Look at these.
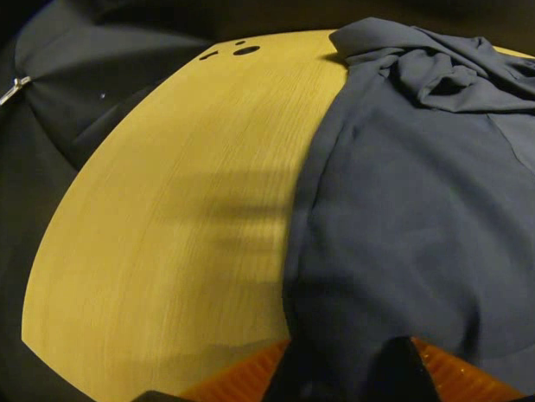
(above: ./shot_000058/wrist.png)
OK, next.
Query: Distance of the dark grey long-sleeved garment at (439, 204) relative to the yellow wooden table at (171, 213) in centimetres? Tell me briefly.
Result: Approximately 20.5 cm.
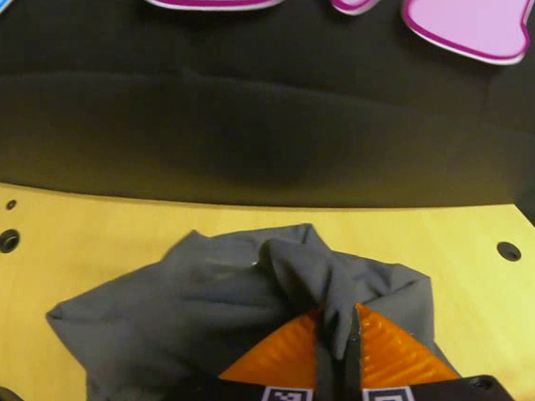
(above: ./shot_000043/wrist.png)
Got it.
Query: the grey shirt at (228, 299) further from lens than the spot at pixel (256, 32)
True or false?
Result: true
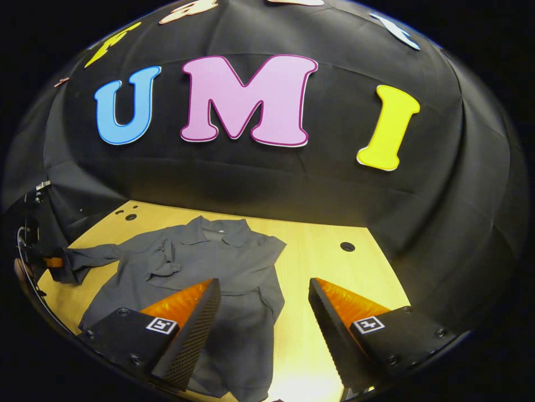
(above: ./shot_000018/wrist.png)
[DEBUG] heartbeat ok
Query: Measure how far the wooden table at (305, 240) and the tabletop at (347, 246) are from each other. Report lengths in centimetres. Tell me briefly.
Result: Approximately 14.1 cm.
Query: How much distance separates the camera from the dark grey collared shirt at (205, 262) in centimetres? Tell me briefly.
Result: Estimated at 39.5 cm.
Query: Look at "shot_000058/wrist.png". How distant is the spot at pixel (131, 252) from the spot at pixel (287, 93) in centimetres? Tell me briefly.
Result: My estimate is 25.3 cm.
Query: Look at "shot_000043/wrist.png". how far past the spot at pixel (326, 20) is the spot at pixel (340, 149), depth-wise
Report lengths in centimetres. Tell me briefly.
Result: It's 13.4 cm deeper.
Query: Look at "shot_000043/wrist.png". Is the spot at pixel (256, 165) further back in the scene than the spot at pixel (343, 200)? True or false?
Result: false
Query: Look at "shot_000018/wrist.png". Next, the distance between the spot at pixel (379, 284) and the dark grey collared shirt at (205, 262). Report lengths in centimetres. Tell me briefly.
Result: Best guess: 45.5 cm.
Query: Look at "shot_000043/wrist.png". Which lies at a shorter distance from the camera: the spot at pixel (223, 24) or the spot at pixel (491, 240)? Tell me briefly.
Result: The spot at pixel (223, 24) is the nearer one.
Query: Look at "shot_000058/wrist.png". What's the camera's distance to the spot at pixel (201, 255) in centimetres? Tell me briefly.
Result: Maybe 18.7 cm.
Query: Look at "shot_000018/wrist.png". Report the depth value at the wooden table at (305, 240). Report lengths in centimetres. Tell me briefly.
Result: Depth: 54.3 cm.
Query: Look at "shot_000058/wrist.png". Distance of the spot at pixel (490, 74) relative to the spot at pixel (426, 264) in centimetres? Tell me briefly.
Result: Approximately 30.0 cm.
